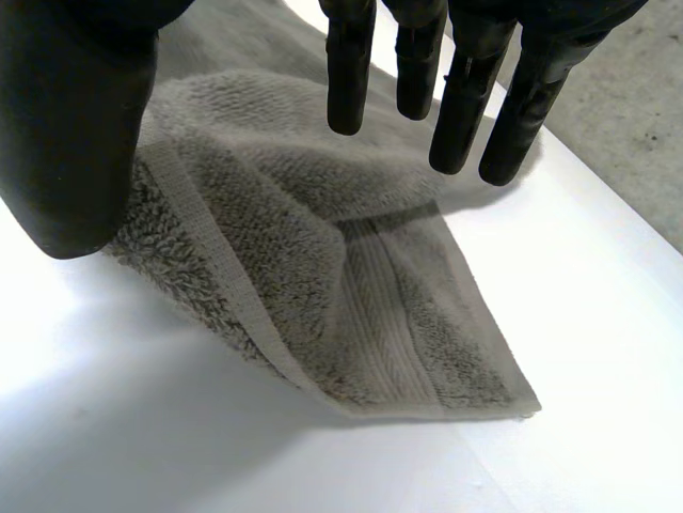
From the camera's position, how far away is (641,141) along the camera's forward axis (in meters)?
0.55

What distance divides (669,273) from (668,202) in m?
0.12

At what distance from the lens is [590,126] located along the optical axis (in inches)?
23.11

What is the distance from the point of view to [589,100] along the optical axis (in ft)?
1.90

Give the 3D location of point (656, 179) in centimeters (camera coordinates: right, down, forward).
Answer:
(42.3, -9.8, 55.1)

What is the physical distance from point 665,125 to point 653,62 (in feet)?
0.26

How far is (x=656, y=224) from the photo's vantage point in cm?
56.4

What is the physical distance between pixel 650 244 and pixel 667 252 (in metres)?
0.03

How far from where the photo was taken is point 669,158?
1.765 ft

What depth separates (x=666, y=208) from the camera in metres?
0.55

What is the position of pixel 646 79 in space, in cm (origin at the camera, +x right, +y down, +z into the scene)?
(39.6, -22.2, 53.4)

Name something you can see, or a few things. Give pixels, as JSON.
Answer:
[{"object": "towel", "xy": [321, 278]}]

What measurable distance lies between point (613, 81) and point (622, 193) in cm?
15.2

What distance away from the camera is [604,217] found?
501 millimetres

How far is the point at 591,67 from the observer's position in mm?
569
